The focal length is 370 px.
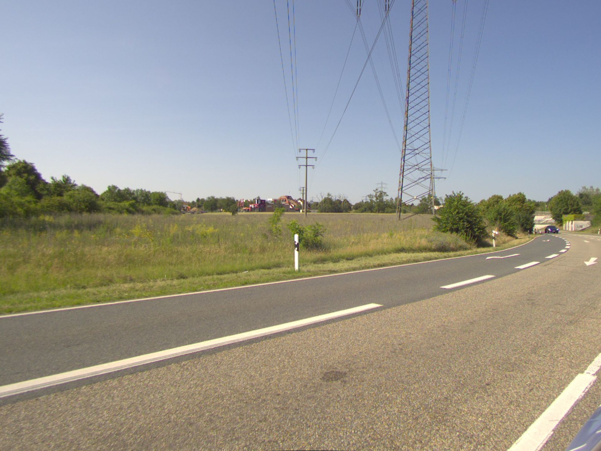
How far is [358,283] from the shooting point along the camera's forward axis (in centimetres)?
920

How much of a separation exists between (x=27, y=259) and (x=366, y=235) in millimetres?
16861

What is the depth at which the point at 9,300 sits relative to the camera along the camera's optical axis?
290 inches

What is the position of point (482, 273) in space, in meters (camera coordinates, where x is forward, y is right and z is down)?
(11.05, 5.46, 1.40)

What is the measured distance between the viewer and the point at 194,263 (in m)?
12.5

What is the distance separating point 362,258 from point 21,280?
11004mm

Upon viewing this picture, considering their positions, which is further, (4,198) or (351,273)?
(4,198)

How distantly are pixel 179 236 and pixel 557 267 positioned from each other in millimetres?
18523

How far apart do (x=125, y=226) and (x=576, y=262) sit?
26.1 m

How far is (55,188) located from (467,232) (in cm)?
5604

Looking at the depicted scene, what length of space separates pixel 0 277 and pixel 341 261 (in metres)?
10.1

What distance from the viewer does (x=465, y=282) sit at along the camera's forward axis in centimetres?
935

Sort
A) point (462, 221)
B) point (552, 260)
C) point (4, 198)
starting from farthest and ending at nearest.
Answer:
point (4, 198) > point (462, 221) > point (552, 260)

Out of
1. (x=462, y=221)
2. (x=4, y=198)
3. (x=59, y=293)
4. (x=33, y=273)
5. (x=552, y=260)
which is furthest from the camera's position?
(x=4, y=198)

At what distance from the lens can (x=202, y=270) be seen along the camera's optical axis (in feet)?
36.1

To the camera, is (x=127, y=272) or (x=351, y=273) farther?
(x=351, y=273)

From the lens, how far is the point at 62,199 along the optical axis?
5040 centimetres

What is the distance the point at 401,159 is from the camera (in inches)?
2503

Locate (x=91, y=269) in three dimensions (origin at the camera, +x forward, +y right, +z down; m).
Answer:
(9.84, -5.41, 1.09)

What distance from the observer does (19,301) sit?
720 centimetres

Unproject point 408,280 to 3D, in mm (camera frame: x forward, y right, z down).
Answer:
(9701, 2829, 1393)

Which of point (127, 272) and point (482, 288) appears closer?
point (482, 288)

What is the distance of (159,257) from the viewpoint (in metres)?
12.7
